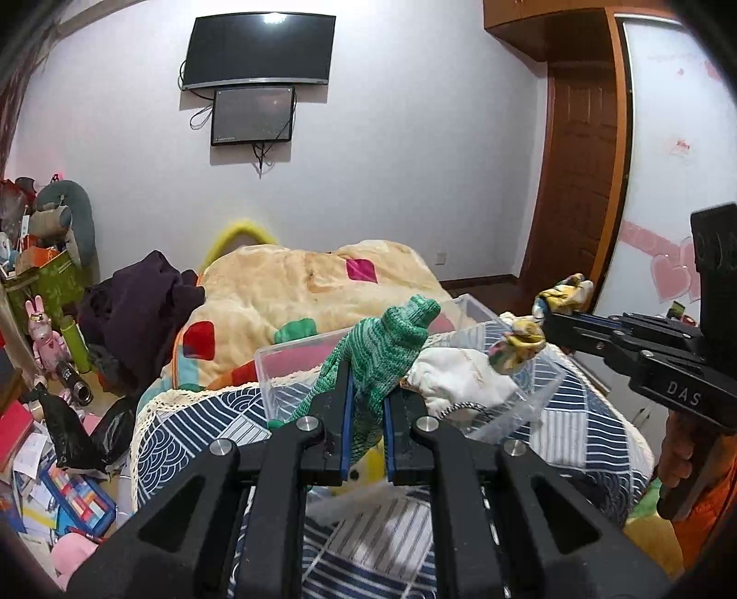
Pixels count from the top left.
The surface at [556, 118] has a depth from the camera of 1.55 m.
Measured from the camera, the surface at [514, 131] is 1.69 m away.
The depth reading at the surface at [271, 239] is 1.44 m.
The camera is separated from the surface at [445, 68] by 1.30 m.
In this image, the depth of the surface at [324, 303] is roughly 0.66 m.
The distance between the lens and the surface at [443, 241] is 1.91 m.
